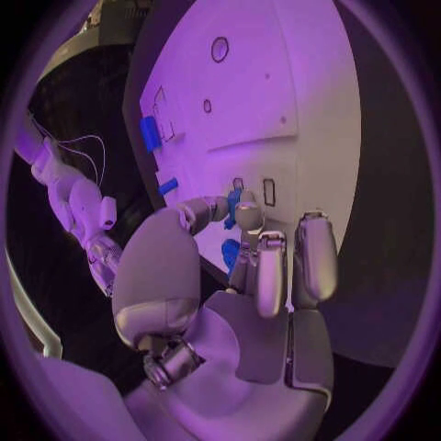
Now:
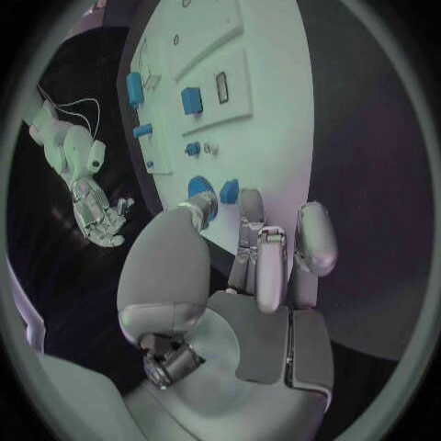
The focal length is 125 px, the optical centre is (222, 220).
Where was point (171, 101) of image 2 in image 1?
[201, 167]
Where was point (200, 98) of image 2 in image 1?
[243, 185]
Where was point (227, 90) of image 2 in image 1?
[275, 190]
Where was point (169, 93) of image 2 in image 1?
[198, 157]
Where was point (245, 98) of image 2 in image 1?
[293, 205]
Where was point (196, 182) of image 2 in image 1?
[231, 247]
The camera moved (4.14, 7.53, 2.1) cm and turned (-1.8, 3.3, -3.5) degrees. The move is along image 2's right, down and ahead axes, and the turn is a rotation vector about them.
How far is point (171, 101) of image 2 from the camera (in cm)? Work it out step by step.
Same point in image 1: (201, 167)
Lens distortion: too large to triangulate
Estimated depth ≈ 14.7 cm
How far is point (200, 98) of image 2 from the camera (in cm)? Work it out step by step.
Same point in image 1: (243, 185)
Lens distortion: too large to triangulate
Estimated depth ≈ 11.3 cm
